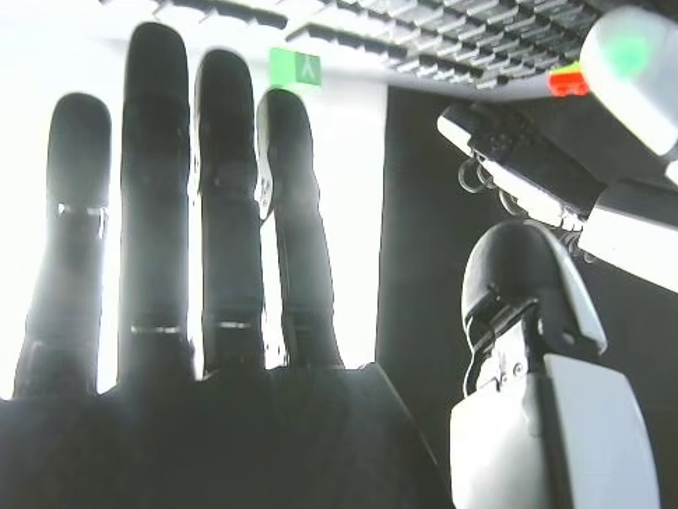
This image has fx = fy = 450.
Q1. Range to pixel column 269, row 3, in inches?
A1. Somewhere near 7.3 inches.

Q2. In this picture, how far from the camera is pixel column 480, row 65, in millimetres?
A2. Looks like 296 millimetres.

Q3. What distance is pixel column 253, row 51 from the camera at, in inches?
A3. 15.4 inches, roughly.

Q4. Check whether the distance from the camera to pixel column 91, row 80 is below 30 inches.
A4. Yes

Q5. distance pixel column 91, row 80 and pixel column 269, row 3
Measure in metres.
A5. ~0.235 metres

